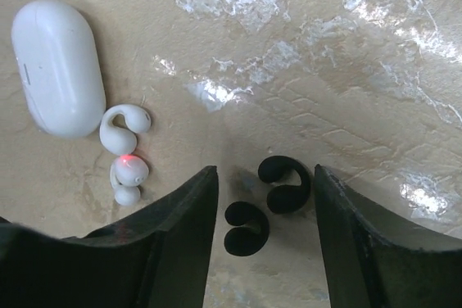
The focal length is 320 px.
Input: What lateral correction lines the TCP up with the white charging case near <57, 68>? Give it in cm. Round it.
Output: left: 10 centimetres
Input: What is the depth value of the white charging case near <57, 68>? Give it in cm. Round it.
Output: about 15 centimetres
